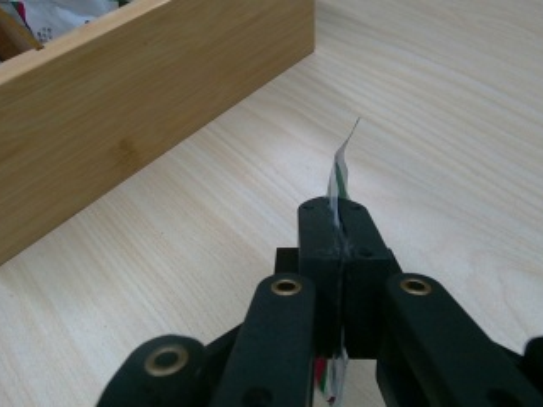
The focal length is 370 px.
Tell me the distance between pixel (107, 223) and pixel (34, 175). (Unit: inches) 1.5 in
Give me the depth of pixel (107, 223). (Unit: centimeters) 19.2 cm
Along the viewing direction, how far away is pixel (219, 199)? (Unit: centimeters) 19.3 cm
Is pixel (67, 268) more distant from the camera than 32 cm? No
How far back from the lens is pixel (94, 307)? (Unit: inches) 6.6 in
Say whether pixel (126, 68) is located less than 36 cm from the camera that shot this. Yes
